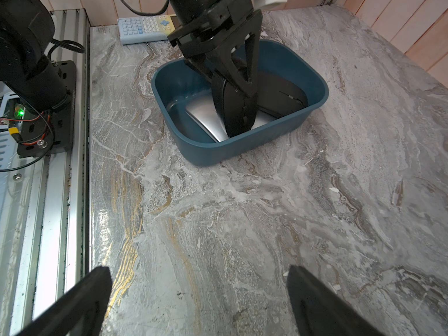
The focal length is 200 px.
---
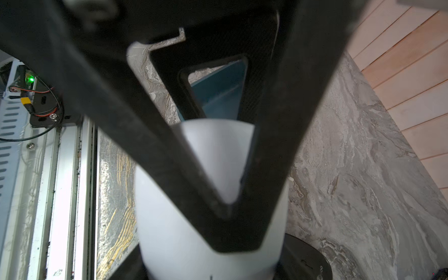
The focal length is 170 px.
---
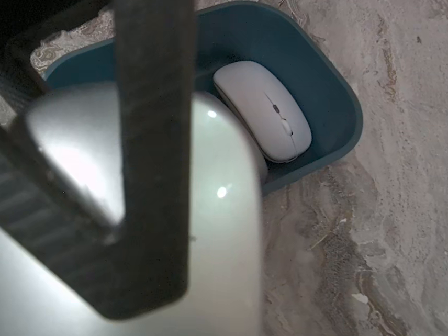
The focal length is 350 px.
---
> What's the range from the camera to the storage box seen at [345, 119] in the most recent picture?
~33.3 centimeters.
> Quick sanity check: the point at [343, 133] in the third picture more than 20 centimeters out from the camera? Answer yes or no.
Yes.
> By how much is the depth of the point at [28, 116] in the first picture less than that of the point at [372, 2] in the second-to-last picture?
25.9 centimeters.
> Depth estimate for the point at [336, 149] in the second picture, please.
~39.6 centimeters.
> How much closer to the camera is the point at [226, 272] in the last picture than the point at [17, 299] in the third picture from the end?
11.0 centimeters.
